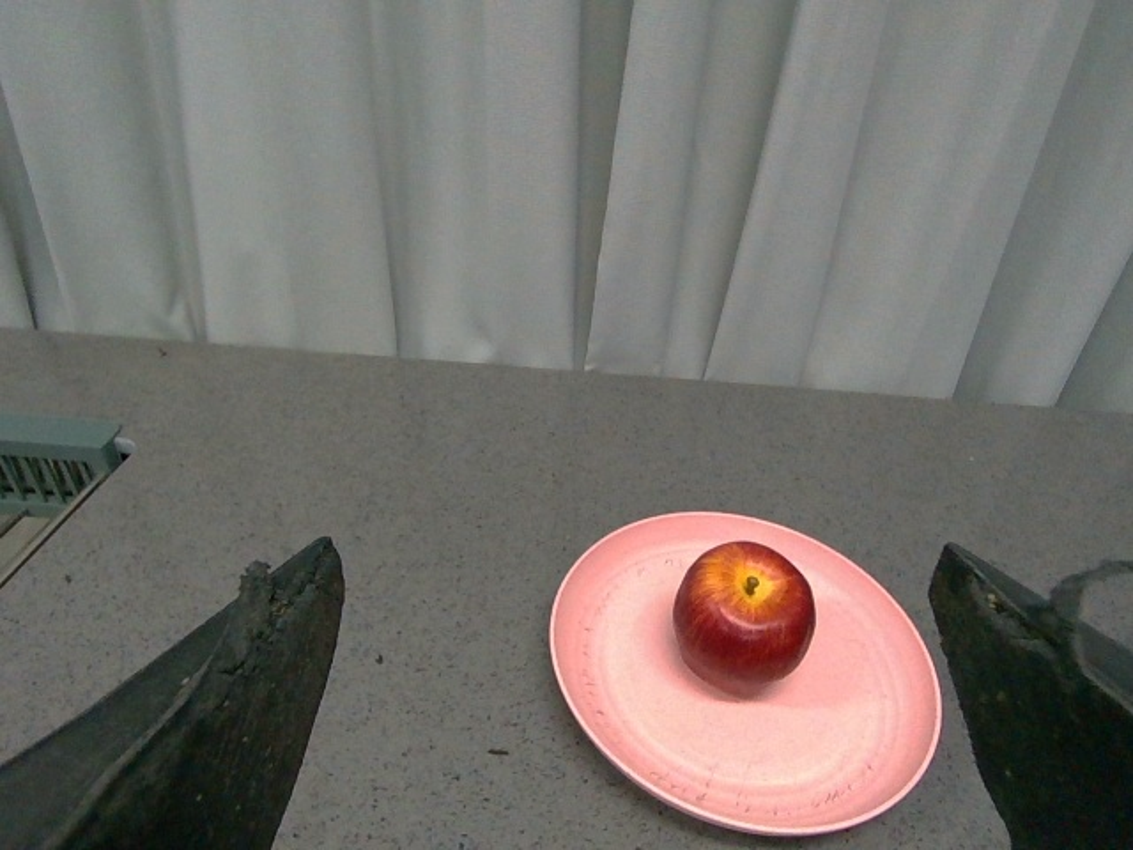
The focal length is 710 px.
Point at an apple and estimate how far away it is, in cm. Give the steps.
Location: (742, 615)
Endpoints: (691, 565), (793, 668)
Span in pixels = √((793 - 691)² + (668 - 565)²) = 145 px
Physical span ≈ 7.6 cm
Depth = focal length × physical span / span in pixels = 710 × 7.6 / 145 = 37.2 cm
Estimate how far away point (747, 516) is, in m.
0.56
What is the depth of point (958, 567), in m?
0.09
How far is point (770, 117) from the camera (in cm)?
59.4
